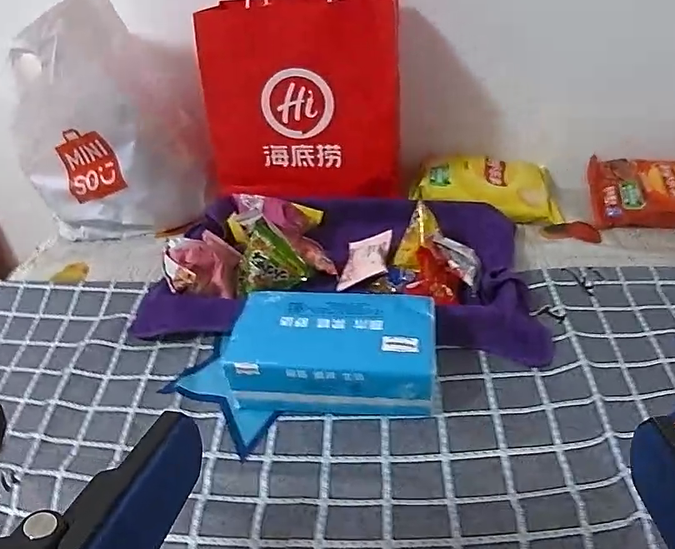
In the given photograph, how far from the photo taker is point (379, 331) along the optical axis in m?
0.38

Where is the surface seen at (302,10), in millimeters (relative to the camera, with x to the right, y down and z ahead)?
(-44, -275, 491)

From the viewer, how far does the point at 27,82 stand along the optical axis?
494 mm

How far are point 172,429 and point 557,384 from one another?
0.36 metres

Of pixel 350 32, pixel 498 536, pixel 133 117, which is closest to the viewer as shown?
pixel 498 536

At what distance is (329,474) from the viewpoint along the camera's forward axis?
343 millimetres

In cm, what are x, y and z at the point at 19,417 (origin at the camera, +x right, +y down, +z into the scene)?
(-29.6, 12.8, 39.4)

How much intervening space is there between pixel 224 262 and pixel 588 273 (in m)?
0.37

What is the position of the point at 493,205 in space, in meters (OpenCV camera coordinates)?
(0.186, -0.083, 0.593)

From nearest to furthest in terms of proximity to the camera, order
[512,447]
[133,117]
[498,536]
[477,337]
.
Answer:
[498,536]
[512,447]
[477,337]
[133,117]

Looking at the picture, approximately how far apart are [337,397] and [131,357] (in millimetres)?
211

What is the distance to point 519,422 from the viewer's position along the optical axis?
0.36m

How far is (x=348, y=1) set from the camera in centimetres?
47.5

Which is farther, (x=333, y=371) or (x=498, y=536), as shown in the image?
(x=333, y=371)

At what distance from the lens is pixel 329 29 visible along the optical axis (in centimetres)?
49.8

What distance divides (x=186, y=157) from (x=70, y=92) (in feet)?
0.57

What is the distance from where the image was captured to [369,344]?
0.37m

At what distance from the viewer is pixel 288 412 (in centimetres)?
39.3

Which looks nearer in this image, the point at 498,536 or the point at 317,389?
the point at 498,536

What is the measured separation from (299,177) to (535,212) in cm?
28.7

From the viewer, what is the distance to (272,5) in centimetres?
49.2

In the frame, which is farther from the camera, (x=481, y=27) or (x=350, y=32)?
(x=481, y=27)

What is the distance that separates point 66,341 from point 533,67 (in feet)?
2.10
